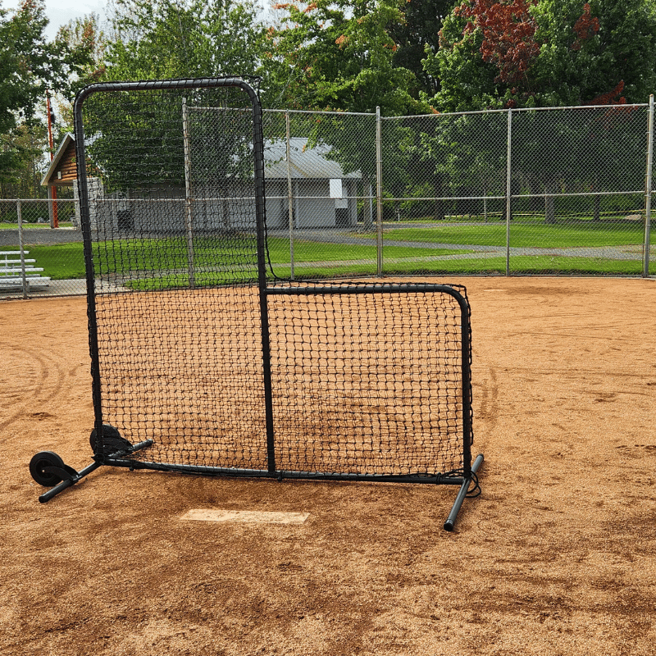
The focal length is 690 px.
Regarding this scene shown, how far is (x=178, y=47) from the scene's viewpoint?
2153cm

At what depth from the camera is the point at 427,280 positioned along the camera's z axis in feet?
48.5

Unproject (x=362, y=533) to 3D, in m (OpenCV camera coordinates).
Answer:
(0.18, 1.06, 3.57)

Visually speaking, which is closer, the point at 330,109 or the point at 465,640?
the point at 465,640

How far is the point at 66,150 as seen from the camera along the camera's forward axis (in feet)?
123

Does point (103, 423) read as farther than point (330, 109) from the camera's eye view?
No

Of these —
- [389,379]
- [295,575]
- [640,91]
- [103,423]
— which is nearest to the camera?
[295,575]

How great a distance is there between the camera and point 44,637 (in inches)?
108

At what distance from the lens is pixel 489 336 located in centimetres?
869

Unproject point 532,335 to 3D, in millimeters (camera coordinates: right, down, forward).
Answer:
(2536, 97, 8602)

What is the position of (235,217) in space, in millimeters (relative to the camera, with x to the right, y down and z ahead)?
(-1532, -1832, 11523)

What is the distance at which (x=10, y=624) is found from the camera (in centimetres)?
286

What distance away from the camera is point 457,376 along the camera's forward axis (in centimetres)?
676

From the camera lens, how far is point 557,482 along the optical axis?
414cm

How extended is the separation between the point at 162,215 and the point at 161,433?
19.1 ft

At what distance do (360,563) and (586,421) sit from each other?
270 centimetres

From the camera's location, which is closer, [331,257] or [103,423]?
[103,423]

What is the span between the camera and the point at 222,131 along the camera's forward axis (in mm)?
7898

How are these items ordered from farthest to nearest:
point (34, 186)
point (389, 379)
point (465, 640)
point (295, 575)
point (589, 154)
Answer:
point (34, 186)
point (589, 154)
point (389, 379)
point (295, 575)
point (465, 640)

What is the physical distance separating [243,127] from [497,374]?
5959 mm

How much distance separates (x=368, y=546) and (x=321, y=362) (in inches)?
169

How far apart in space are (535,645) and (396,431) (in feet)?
8.44

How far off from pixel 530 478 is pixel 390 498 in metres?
0.89
